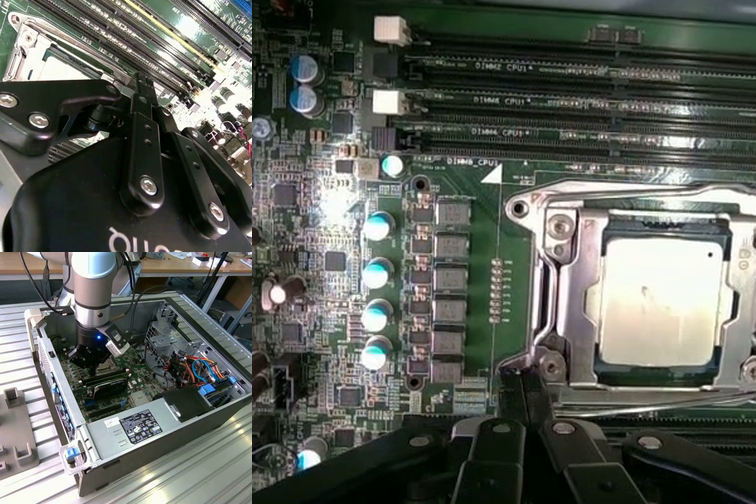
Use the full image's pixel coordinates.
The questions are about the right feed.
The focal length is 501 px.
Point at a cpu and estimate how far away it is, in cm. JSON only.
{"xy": [658, 300], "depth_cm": 16.3}
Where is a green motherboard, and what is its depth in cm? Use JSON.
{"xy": [285, 165], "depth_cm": 16.0}
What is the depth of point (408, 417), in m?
0.170
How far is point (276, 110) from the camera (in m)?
0.158
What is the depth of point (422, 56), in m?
0.156
